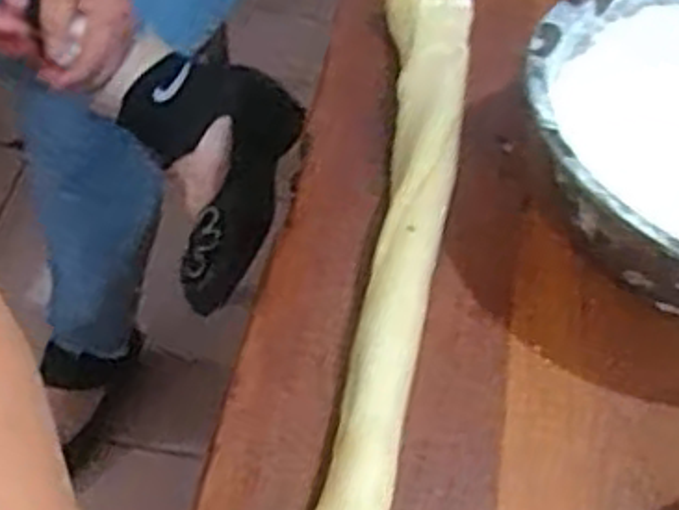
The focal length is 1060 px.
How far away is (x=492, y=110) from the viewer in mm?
595

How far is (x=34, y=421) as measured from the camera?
327 millimetres

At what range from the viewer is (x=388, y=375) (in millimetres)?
461

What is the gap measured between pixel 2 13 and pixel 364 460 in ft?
1.508

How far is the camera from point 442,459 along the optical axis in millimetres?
451

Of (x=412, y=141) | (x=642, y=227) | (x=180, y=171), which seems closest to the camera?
(x=642, y=227)

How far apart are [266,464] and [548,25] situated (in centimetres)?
26.6

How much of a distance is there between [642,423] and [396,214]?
0.151 meters

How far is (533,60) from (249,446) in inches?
9.02

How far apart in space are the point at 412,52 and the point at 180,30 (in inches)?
16.41

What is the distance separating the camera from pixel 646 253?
18.76 inches

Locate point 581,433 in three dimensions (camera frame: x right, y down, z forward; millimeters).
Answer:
(108, 79, 463)

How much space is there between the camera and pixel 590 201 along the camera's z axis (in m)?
0.471

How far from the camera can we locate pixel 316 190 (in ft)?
1.802

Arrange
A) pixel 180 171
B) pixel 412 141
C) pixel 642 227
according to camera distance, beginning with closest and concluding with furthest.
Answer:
pixel 642 227 → pixel 412 141 → pixel 180 171

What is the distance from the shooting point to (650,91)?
21.41 inches

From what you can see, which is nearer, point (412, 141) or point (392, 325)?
point (392, 325)

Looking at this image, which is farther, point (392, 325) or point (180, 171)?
point (180, 171)

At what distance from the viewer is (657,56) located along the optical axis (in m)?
0.554

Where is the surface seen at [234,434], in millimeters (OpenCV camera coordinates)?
(-43, 75, 448)

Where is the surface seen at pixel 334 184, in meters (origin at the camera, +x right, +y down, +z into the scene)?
(-0.002, -0.037, 0.561)

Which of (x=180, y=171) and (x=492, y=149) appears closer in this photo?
(x=492, y=149)

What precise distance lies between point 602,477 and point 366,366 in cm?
11.3
